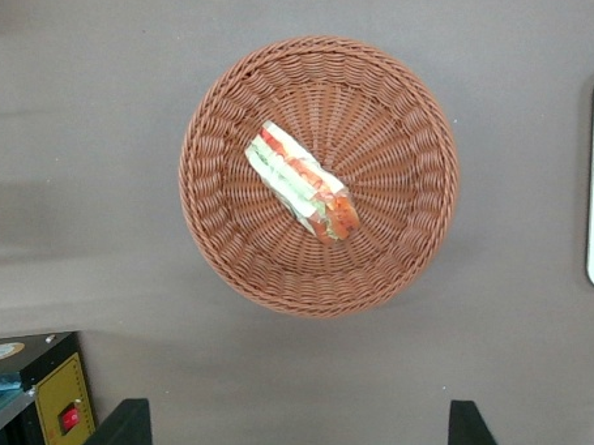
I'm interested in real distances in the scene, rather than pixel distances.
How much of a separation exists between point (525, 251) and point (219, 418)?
434 millimetres

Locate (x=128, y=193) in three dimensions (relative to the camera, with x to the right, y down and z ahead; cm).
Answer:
(-19.5, -3.3, 61.1)

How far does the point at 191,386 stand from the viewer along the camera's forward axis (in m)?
0.641

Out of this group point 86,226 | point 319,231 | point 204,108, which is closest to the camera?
point 319,231

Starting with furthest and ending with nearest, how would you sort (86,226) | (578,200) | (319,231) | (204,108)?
(86,226) > (578,200) > (204,108) > (319,231)

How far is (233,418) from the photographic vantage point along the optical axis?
25.31 inches

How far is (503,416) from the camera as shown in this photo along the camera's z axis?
615 millimetres

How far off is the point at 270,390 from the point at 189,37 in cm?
42.8

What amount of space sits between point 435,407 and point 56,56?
0.609 meters

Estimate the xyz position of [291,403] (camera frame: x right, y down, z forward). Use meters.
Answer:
(-0.006, 0.230, 0.634)

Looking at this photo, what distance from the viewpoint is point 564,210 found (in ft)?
1.879

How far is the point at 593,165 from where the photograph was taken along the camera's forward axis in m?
0.560

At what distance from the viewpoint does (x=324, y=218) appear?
46.7 cm

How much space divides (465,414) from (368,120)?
468mm

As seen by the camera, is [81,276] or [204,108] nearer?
[204,108]

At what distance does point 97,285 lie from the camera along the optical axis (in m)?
0.631

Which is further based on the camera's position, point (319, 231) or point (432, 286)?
point (432, 286)

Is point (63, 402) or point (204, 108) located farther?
point (63, 402)

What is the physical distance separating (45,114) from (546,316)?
637mm

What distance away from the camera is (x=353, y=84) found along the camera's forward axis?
0.556 m

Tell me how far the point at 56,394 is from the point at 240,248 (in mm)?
257

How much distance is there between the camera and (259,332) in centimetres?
62.4

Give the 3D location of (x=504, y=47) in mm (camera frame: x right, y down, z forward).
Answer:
(232, -195, 554)
